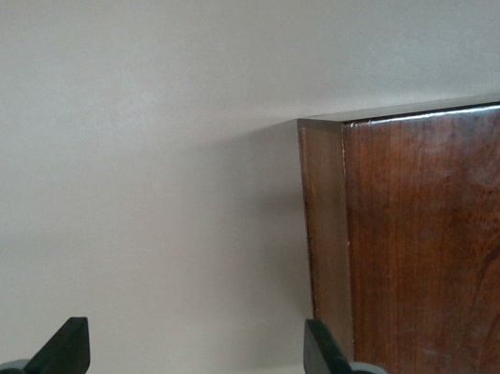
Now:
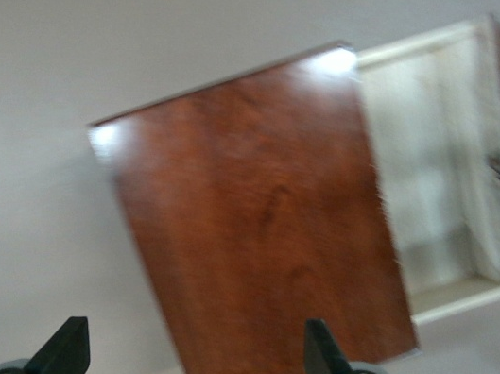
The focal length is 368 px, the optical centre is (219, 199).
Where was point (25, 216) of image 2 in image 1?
[160, 191]
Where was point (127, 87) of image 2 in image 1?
[299, 77]
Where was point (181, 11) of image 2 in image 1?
[377, 8]
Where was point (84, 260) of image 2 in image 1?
[209, 246]
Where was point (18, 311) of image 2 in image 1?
[128, 285]
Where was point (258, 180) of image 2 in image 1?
[498, 214]
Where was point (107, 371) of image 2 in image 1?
[202, 360]
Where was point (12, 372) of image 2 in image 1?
on the gripper
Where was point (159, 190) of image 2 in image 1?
[392, 204]
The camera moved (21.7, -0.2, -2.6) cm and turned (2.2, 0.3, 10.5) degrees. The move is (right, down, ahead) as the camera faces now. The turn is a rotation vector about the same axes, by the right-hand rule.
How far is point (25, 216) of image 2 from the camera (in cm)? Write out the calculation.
Same point in image 1: (160, 191)
Lens distortion: small
With the camera's turn undone = (160, 191) rotated by (-2.2, -0.3, -10.5) degrees = (159, 216)
Disparity in x = 159 - 25 = 134 px
Pixels from centre = 159 - 219 = -60 px
Depth = (focal length * move right - pixels from centre * move ahead) / disparity = (368 * 21.7 - (-60) * (-2.6)) / 134 = (7985.6 - 156) / 134 = 7829.6 / 134 = 58.4 cm
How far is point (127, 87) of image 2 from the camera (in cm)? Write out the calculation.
Same point in image 1: (299, 77)
Lens distortion: small
With the camera's turn undone = (299, 77) rotated by (-2.2, -0.3, -10.5) degrees = (274, 80)
Disparity in x = 274 - 127 = 147 px
Pixels from centre = 274 - 219 = 55 px
Depth = (focal length * move right - pixels from centre * move ahead) / disparity = (368 * 21.7 - 55 * (-2.6)) / 147 = (7985.6 - (-143)) / 147 = 8128.6 / 147 = 55.3 cm
